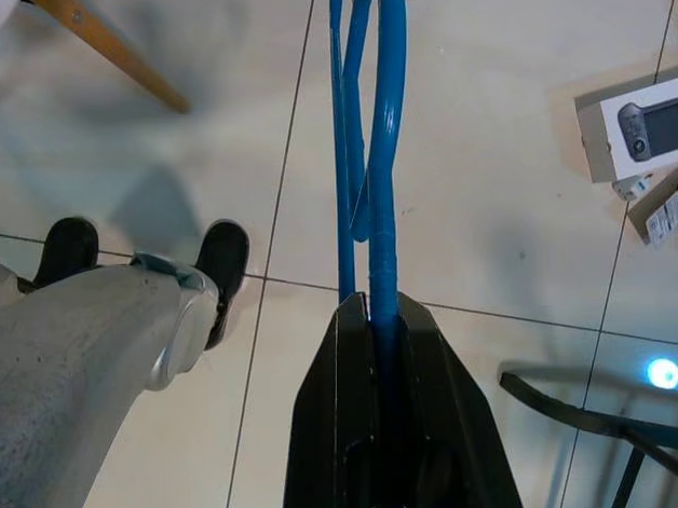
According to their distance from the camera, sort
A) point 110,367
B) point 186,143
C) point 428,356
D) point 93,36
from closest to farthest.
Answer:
point 428,356
point 110,367
point 93,36
point 186,143

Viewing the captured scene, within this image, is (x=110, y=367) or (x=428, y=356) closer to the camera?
(x=428, y=356)

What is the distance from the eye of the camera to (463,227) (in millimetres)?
675

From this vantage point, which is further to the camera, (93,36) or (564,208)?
(564,208)

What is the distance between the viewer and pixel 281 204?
0.65m

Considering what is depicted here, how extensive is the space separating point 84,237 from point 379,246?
0.66 m

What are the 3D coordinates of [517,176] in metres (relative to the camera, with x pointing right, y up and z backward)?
(0.283, 0.123, -0.678)

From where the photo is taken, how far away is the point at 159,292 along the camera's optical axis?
27.7cm

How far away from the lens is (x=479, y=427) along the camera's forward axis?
0.220 feet

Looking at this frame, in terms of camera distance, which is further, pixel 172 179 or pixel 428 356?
pixel 172 179

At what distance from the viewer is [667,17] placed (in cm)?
68.8

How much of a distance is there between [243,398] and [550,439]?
50.6 centimetres

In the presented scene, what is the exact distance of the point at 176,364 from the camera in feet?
1.02

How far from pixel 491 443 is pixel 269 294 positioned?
0.60 meters

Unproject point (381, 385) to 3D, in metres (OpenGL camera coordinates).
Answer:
(0.008, -0.024, -0.079)

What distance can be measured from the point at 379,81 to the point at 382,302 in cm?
4.3

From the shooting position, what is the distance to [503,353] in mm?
697

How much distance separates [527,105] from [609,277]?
316mm

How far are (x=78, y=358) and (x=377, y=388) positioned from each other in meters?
0.16

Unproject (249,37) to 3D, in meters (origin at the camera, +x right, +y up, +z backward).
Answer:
(-0.130, 0.317, -0.626)

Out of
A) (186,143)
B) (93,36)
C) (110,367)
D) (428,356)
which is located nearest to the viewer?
(428,356)

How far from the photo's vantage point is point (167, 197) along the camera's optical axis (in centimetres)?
63.9

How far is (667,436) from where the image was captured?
2.016ft
